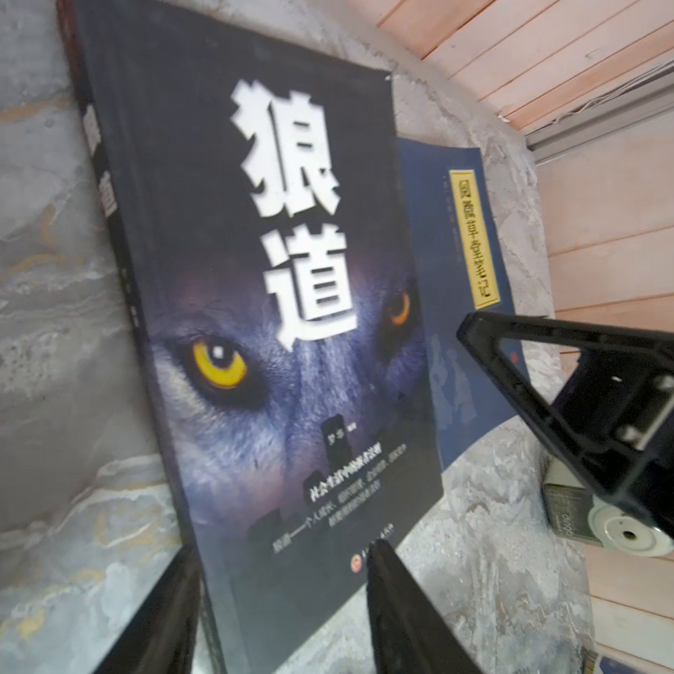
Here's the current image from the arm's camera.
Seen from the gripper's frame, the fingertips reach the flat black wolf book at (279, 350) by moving 0 cm to the left, 2 cm up and 6 cm forward.
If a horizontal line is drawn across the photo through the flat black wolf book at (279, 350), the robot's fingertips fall below it.
